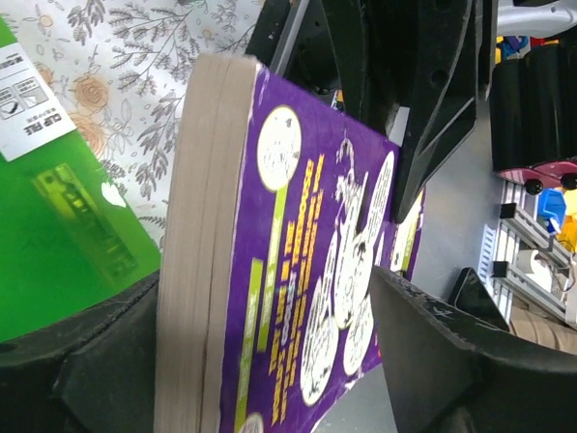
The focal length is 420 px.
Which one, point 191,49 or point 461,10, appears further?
point 191,49

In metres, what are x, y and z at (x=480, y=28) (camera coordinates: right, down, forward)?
(0.089, -0.087, 0.194)

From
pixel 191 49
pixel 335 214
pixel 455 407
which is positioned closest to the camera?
pixel 455 407

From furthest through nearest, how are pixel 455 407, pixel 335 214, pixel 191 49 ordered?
1. pixel 191 49
2. pixel 335 214
3. pixel 455 407

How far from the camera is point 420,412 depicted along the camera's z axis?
9.9 centimetres

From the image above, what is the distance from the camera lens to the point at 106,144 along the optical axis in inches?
14.07

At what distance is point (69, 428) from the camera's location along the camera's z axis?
0.231 feet

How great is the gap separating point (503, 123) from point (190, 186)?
75.2 centimetres

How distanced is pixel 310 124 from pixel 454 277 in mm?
594

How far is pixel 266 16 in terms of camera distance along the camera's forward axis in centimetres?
47.8

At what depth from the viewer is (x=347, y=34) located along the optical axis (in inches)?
8.12

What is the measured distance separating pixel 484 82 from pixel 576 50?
0.557 meters

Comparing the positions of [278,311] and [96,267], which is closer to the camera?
[278,311]

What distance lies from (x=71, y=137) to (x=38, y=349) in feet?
0.916

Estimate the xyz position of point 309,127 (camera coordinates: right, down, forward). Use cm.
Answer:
(0.7, -2.8, 13.1)

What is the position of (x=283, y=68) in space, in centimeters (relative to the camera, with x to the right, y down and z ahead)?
(-0.6, -17.1, 48.1)

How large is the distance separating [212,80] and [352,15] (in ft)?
0.394

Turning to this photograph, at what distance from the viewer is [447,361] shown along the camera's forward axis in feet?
0.272

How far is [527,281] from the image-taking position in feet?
2.456

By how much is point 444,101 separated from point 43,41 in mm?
315

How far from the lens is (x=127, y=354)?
0.097m

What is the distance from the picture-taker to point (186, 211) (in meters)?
0.111

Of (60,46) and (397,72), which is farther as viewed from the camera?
(60,46)
